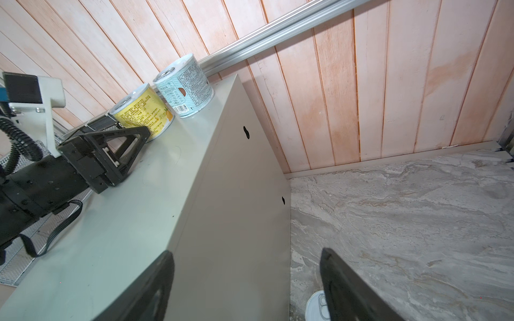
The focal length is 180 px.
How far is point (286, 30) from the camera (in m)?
0.31
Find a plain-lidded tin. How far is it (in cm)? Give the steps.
Position in the image: (184, 87)
Endpoints: (170, 64), (201, 109)
Span in the image = √((201 - 170)² + (109 - 64)²) = 55 px
Real span ≈ 8.5 cm
Distance = focal length · real span / span in the image = 180 · 8.5 / 55 = 27.8 cm
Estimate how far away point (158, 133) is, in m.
0.30
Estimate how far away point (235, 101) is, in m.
0.29
